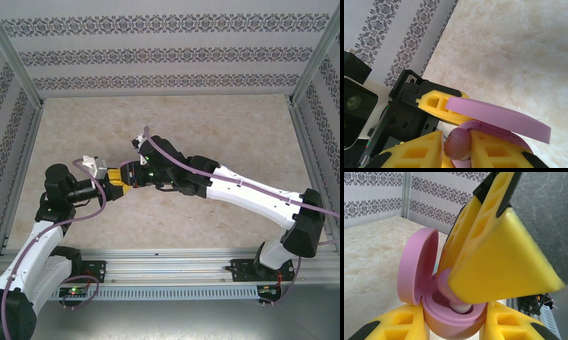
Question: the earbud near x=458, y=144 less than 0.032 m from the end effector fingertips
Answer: Yep

